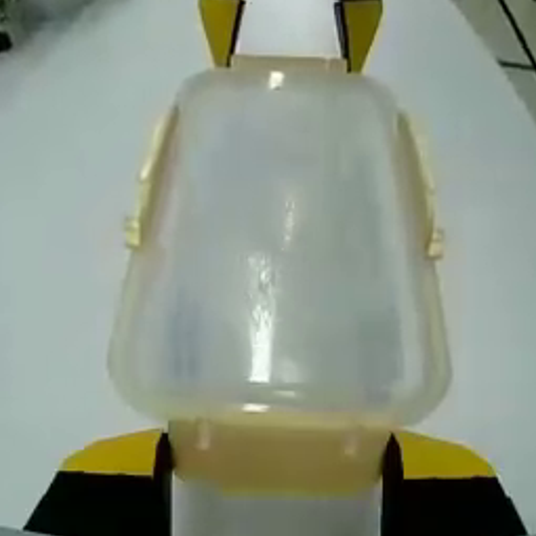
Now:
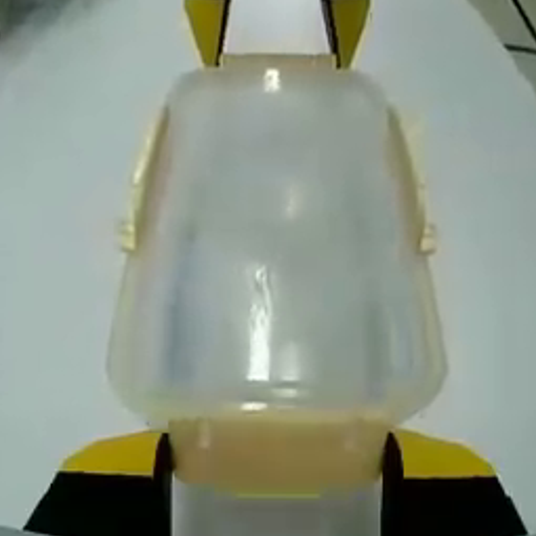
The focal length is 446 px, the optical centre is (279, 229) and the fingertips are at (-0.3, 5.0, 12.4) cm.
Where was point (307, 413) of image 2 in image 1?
[308, 416]
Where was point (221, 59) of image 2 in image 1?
[233, 60]
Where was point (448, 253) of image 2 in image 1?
[455, 259]
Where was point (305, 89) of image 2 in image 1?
[316, 91]
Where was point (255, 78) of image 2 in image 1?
[264, 80]
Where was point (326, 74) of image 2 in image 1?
[337, 77]
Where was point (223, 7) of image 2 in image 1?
[237, 8]
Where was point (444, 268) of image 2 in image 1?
[451, 273]
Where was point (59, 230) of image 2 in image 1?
[67, 233]
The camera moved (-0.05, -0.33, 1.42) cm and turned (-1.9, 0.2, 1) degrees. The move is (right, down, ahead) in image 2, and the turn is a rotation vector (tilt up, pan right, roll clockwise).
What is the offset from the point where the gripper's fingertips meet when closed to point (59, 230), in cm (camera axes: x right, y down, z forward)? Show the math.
Match in image 1: (67, 233)
Lens distortion: too large to triangulate
Estimated depth ≈ 26.9 cm
Right of the camera ≈ -14.5 cm
Down from the camera ≈ 0.1 cm
Offset = (right, down, depth) - fingertips = (-14.5, 0.1, 26.9) - (-0.3, 5.0, 12.4) = (-14.2, -4.9, 14.5) cm
If I closed now, would that point be between the fingertips? no
